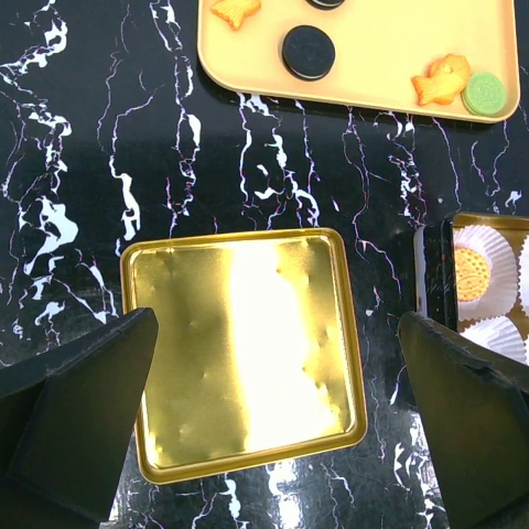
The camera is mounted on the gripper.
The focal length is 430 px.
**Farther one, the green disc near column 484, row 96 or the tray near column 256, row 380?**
The green disc.

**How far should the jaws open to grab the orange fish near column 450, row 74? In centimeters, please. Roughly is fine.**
~4 cm.

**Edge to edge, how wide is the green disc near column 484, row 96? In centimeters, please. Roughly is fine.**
~4 cm.

